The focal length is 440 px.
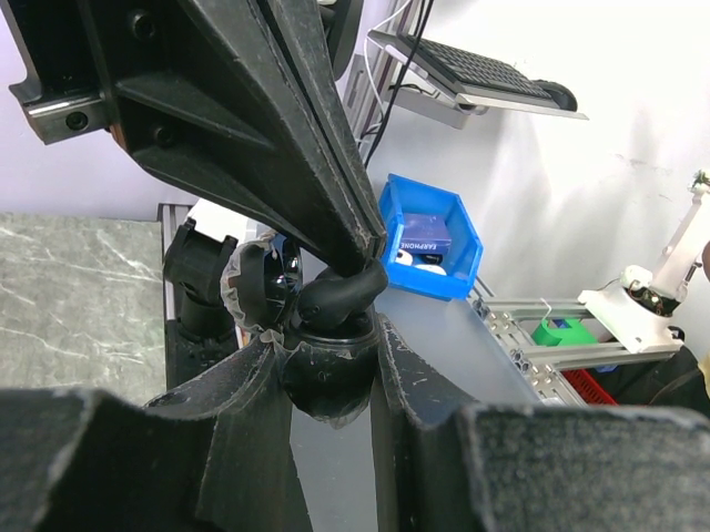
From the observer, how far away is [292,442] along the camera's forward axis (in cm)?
45.7

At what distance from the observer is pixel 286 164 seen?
0.103 meters

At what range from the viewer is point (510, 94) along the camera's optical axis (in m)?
0.617

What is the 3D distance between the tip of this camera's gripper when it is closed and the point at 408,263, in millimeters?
632

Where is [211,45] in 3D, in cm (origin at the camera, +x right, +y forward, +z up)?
(-3.2, 9.8, 5.1)

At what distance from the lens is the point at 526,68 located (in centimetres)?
88.1

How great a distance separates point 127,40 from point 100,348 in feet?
1.503

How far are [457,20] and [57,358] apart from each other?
31.59 inches

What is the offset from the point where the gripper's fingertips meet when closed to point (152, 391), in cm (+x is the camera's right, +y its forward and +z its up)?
(-20.6, 30.6, -11.2)

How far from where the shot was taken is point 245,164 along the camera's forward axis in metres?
0.114

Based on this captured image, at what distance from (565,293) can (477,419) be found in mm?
1550

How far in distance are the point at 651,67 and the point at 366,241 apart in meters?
1.190

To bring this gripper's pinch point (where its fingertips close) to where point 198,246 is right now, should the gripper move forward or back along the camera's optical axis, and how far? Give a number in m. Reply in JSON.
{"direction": "forward", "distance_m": 0.288}

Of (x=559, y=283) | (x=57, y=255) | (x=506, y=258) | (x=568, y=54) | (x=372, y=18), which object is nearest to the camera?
(x=57, y=255)

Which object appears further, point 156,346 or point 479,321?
point 479,321

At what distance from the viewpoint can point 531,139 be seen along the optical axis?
100.4 centimetres

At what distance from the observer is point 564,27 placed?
852mm

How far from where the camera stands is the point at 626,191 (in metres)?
1.210

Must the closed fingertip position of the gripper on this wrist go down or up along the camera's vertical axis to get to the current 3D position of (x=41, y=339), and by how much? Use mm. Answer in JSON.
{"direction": "down", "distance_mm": 59}

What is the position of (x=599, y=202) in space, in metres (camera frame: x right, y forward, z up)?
(0.689, 1.206, 0.187)

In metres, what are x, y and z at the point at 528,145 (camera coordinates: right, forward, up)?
(0.410, 1.012, 0.289)

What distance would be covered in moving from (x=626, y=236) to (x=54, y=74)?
5.014 ft

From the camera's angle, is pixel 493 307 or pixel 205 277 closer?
pixel 205 277

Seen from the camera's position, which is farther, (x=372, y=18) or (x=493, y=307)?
(x=493, y=307)

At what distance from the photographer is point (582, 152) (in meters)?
1.079

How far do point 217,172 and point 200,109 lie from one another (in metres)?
0.020

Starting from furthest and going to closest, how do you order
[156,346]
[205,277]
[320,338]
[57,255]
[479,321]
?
[479,321] > [57,255] > [156,346] > [205,277] > [320,338]
